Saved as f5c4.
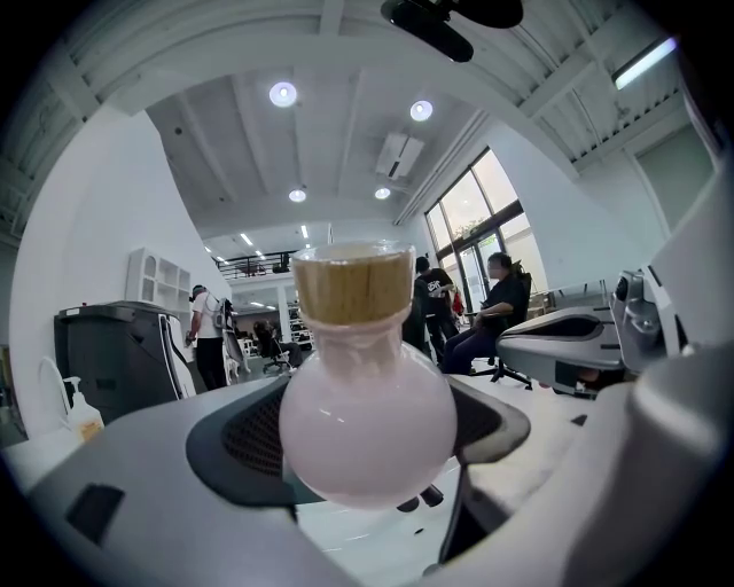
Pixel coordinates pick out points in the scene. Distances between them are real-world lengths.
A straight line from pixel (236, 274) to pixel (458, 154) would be 8.17 m long.
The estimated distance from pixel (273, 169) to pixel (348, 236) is 3.75 m.
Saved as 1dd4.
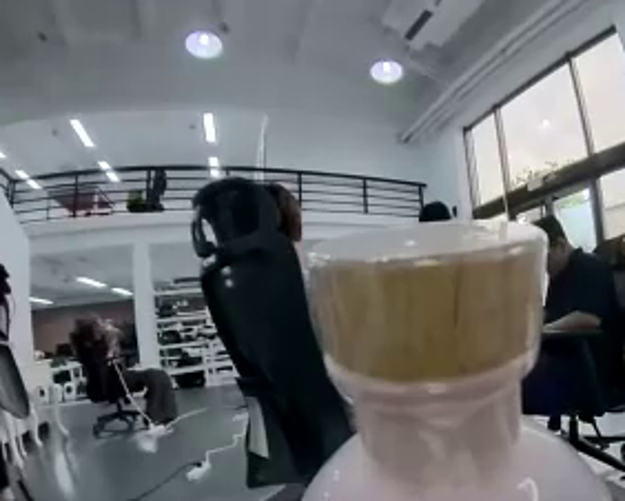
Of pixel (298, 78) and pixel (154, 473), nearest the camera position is pixel (154, 473).
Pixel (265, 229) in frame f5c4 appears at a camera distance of 6.04 m.
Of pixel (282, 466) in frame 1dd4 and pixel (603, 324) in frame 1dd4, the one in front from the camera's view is pixel (282, 466) in frame 1dd4.
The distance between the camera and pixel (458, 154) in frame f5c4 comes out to 3.77 m.
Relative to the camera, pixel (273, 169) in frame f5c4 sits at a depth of 4.57 m.
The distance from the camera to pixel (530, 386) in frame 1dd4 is 1.04 m.
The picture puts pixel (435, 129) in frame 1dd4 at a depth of 6.86 m.
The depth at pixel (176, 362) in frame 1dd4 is 6.14 m.
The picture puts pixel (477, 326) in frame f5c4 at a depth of 1.39 m.
